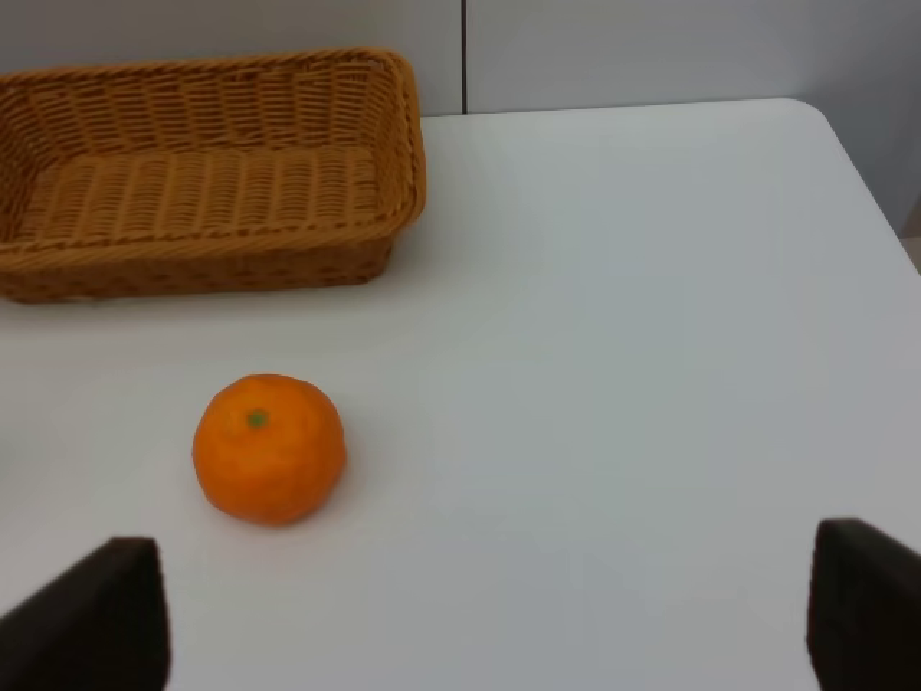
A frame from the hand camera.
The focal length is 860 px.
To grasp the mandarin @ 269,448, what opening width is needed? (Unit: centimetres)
7.3 centimetres.
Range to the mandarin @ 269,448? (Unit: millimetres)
411 millimetres.
